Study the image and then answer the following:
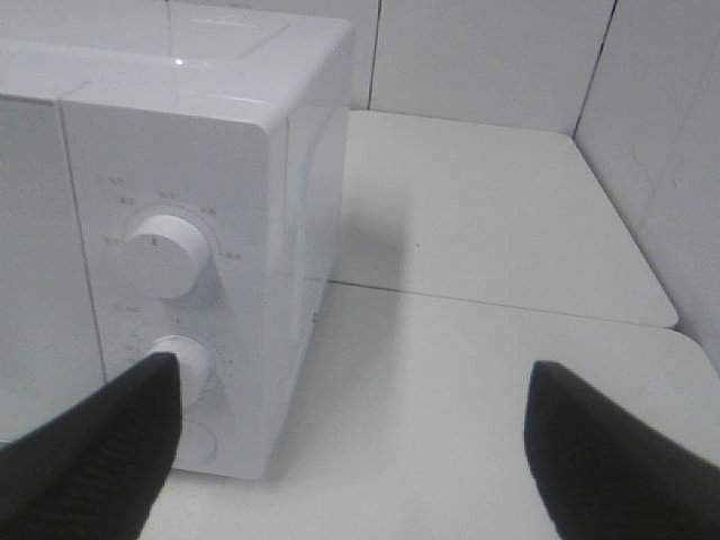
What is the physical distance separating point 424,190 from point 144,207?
562 millimetres

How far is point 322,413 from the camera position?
426mm

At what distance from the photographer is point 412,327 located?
1.721ft

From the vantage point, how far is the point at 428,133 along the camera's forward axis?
1003 mm

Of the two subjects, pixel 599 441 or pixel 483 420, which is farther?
pixel 483 420

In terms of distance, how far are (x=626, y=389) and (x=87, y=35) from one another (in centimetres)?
48.3

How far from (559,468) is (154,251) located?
0.206 m

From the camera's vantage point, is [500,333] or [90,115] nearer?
[90,115]

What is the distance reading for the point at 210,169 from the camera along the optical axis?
0.828 ft

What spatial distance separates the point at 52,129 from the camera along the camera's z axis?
0.250 metres

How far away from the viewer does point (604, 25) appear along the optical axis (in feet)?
2.954

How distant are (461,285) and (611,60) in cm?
50.3

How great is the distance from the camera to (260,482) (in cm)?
37.1

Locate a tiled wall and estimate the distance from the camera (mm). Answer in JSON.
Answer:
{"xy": [496, 55], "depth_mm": 939}

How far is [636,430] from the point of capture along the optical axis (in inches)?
3.61

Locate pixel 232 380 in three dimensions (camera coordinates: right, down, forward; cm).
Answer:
(-7.2, 7.3, 31.5)

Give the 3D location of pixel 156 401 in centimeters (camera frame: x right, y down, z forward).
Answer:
(-3.7, 2.7, 10.2)

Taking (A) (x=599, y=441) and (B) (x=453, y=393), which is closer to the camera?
(A) (x=599, y=441)
